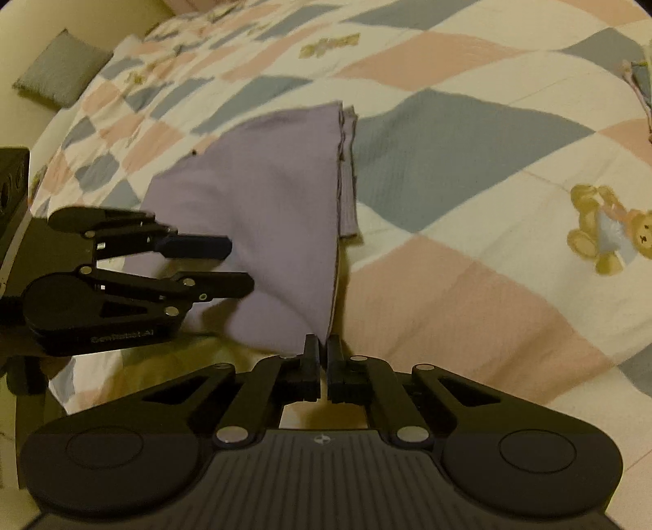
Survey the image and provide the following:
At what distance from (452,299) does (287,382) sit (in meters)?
0.091

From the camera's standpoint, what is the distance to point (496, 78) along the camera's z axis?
17.6cm

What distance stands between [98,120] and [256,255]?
2.740 feet

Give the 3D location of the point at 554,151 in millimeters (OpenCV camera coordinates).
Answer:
(136, -75, 129)

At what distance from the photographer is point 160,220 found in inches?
10.51

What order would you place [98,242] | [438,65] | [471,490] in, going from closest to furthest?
[471,490]
[98,242]
[438,65]

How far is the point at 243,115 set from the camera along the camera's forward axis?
0.302 meters

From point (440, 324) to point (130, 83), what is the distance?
990 millimetres

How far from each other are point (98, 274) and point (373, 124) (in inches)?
8.34

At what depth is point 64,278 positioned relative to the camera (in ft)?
0.398

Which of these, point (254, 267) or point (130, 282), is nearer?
point (130, 282)

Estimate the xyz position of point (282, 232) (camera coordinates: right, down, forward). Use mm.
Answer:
(-27, -29, 190)

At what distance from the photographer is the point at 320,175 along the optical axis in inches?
7.52

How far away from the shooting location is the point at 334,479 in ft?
0.142

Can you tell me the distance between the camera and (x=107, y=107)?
60.0 centimetres

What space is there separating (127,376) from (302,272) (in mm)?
210

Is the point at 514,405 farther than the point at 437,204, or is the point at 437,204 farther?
the point at 437,204

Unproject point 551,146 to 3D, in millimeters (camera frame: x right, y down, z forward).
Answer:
(136, -79, 131)

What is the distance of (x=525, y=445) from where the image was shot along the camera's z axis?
4.5cm

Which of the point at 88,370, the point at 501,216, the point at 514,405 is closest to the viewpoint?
the point at 514,405

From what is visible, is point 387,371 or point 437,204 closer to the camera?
point 387,371

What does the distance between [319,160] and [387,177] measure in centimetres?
4.9

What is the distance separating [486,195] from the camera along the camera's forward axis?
145 millimetres
